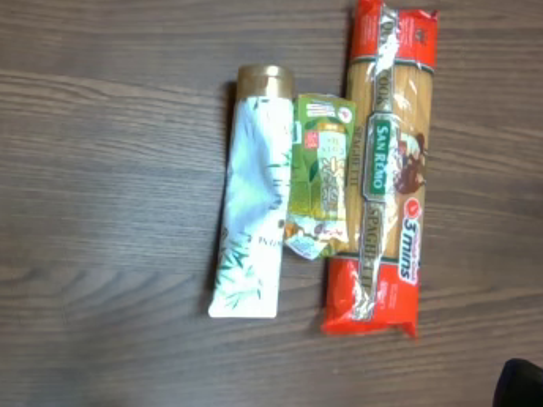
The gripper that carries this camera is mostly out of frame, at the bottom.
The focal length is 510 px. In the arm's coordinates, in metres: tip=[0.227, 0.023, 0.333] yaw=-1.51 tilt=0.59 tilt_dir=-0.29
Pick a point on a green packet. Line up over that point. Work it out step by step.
Green packet: at (316, 235)
Where the gripper would land: (120, 283)
Gap right in the image ≈ 0.158 m
Gap up in the image ≈ 0.041 m
Image right, in the arm's axes = (cos(yaw), sin(yaw)) = (cos(-1.51), sin(-1.51)) = (0.061, -0.998)
Image up, in the arm's axes = (-sin(yaw), cos(yaw)) = (0.998, 0.061)
Move = gap right × image right + gap up × image up = 0.158 × (0.061, -0.998) + 0.041 × (0.998, 0.061) = (0.051, -0.155) m
Goal = tip + move = (0.227, 0.023) + (0.051, -0.155) = (0.278, -0.132) m
Length of the move = √(0.051² + (-0.155)²) = 0.163 m
Lined up before the move (within 0.02 m)? 0.163 ≥ 0.02, so no
